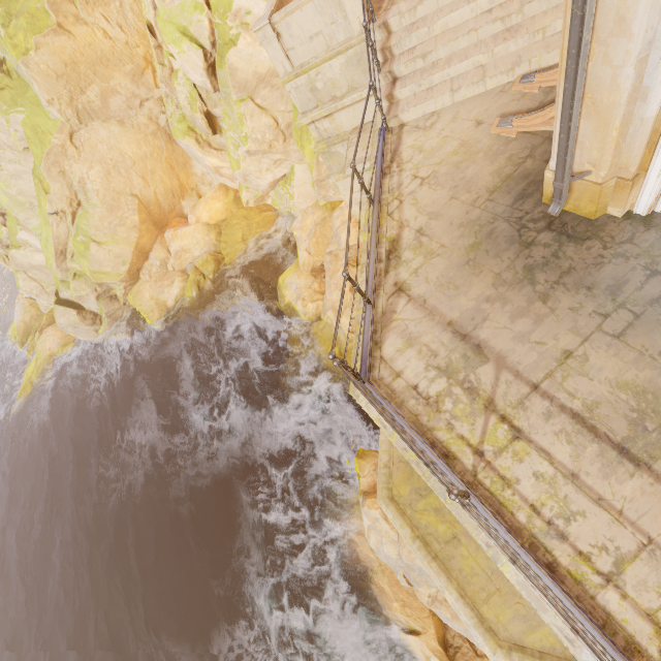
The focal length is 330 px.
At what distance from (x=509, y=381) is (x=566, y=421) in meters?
0.69

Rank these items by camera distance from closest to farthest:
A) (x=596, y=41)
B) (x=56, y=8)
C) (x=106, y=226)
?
(x=596, y=41)
(x=56, y=8)
(x=106, y=226)

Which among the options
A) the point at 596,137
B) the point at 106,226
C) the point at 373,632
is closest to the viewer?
the point at 596,137

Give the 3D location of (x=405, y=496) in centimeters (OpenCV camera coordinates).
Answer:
(207, 457, 912)

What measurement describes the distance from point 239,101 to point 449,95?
11894 mm

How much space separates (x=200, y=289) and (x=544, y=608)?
22517 millimetres

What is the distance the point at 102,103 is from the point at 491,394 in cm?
2282

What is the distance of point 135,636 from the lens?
1477 centimetres

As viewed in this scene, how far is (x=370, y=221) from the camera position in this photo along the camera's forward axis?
6270mm

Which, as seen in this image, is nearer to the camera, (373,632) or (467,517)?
(467,517)

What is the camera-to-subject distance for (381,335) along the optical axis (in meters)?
5.18

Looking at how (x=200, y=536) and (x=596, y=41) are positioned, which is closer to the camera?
(x=596, y=41)

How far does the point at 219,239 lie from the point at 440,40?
1835cm

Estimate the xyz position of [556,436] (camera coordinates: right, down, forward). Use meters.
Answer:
(2.48, 1.16, 3.63)

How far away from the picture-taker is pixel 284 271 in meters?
20.6

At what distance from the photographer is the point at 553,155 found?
4.23m

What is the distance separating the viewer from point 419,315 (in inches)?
198

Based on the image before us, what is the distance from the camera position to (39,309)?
107 feet

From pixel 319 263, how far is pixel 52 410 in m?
25.6

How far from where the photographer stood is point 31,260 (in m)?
23.5

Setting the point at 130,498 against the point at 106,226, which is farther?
the point at 106,226

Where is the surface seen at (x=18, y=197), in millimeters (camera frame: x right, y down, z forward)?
(-18877, -8019, 19969)

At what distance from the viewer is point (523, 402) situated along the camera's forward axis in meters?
3.91
